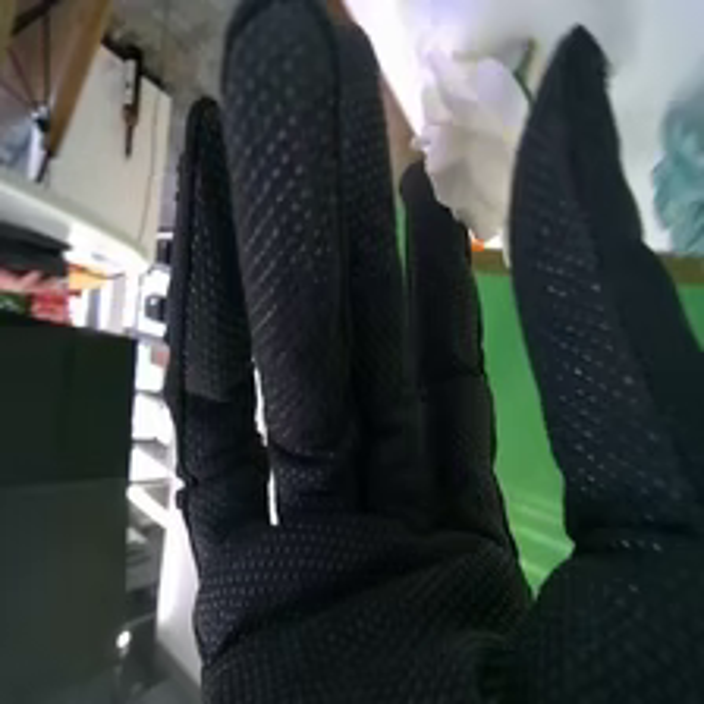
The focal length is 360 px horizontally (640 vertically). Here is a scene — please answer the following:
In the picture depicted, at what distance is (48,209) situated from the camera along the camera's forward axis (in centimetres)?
47.8

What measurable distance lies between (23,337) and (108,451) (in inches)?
6.51

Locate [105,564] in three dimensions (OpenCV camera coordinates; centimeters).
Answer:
(-46.4, 22.4, 65.2)

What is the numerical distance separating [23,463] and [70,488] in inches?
2.71

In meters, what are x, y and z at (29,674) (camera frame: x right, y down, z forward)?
(-0.524, 0.294, 0.569)

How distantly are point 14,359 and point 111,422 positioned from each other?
0.488ft

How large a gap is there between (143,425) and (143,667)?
1.652 m

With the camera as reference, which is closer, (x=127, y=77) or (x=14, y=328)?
(x=14, y=328)

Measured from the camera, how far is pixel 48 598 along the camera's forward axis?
1.916 ft

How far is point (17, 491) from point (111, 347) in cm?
18.0

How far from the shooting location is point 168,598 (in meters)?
3.096

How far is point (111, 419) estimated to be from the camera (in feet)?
2.144

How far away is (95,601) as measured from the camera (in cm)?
64.0

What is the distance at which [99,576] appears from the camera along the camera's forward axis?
2.113 ft

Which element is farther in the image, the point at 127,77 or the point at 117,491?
the point at 127,77

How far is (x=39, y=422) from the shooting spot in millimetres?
569

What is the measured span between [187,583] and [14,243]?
2832 mm

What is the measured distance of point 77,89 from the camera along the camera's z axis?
691 mm

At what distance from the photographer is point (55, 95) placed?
2.186ft

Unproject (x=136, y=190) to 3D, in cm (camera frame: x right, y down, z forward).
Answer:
(-116.1, -47.6, 187.0)
